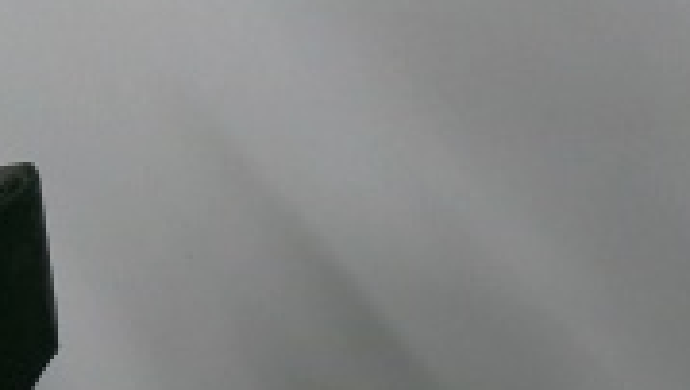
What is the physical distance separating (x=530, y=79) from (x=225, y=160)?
0.056 meters

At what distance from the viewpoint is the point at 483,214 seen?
5.76 inches

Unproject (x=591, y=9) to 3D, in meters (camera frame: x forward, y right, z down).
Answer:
(0.151, 0.045, -0.034)

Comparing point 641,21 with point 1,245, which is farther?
point 641,21

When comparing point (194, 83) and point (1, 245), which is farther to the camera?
point (194, 83)

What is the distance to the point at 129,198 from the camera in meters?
0.148

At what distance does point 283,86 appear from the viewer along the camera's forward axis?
5.90 inches

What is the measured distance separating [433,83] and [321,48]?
2.1cm

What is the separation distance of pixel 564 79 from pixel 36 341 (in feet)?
0.326

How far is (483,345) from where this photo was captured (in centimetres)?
14.3

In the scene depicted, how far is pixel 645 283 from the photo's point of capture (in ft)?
0.473

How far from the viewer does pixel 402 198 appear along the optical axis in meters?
0.147

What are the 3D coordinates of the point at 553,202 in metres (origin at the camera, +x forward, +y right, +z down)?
(0.146, 0.037, 0.001)

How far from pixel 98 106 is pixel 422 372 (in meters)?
0.074

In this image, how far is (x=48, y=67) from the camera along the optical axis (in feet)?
0.496

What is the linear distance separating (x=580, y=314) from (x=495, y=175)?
28 millimetres

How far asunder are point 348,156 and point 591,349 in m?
0.053

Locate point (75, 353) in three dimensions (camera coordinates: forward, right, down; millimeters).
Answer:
(145, -46, 27)

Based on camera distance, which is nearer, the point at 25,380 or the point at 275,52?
the point at 25,380

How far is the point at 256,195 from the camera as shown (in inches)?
5.81

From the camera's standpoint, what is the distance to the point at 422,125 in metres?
0.148
